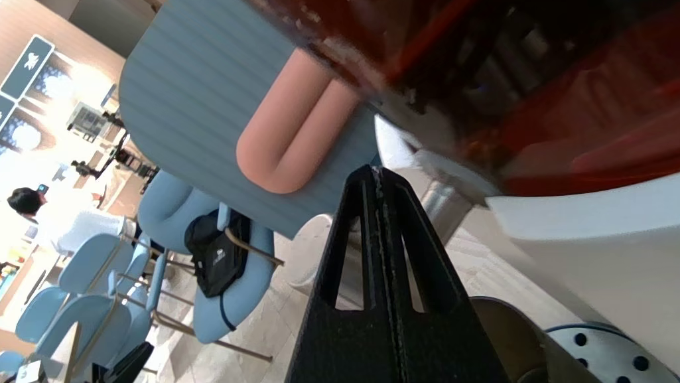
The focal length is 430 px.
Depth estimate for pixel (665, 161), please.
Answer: 9.2 cm.
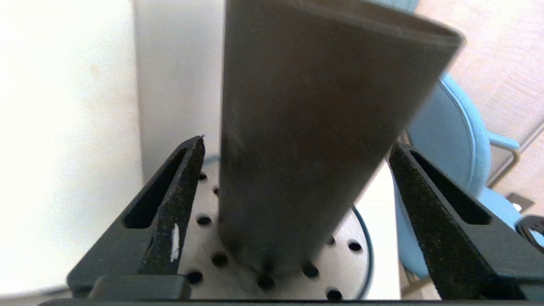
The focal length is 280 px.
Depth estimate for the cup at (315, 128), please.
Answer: 8.7 cm.
